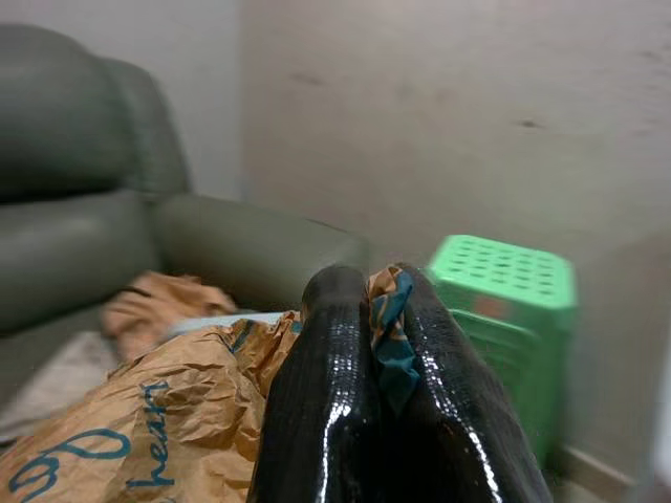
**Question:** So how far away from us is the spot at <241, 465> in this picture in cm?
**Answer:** 8.8 centimetres

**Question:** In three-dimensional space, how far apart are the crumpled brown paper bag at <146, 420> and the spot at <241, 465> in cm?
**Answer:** 2.6 centimetres

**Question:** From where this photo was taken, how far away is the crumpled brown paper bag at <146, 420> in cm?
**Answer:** 9.7 centimetres

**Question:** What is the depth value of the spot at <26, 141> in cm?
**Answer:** 84.3 centimetres

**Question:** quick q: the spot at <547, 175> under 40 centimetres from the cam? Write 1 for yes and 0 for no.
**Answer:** 0

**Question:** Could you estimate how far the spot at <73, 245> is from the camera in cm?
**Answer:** 89.0 centimetres

